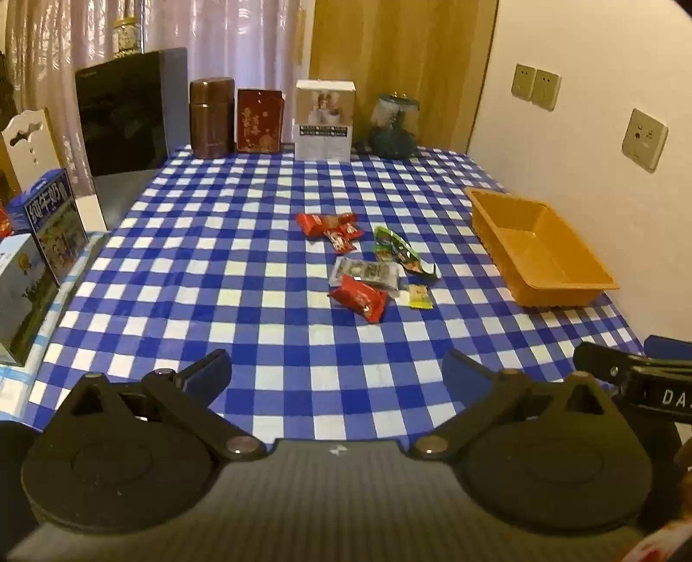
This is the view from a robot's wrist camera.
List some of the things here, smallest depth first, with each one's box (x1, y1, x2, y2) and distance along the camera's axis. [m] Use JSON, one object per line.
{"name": "red candy packet", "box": [330, 275, 388, 323], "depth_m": 0.363}
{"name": "yellow candy packet", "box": [408, 284, 434, 310], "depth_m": 0.391}
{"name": "clear plastic snack packet", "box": [329, 256, 400, 291], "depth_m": 0.400}
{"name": "green snack packet", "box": [374, 227, 439, 278], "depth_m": 0.443}
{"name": "green snack packet", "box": [375, 245, 394, 262], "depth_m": 0.452}
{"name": "red candy packet", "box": [324, 230, 355, 254], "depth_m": 0.468}
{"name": "red candy packet", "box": [296, 213, 325, 237], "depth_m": 0.470}
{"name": "red candy packet", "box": [339, 222, 363, 240], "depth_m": 0.486}
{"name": "orange plastic basket", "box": [465, 188, 618, 307], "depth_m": 0.496}
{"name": "brown metal canister", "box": [189, 77, 235, 159], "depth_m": 0.636}
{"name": "red box", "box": [237, 89, 284, 153], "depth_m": 0.664}
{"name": "white cardboard box", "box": [293, 80, 356, 162], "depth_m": 0.670}
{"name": "black computer tower", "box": [75, 48, 190, 229], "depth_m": 0.722}
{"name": "dark glass jar", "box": [368, 93, 419, 159], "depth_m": 0.732}

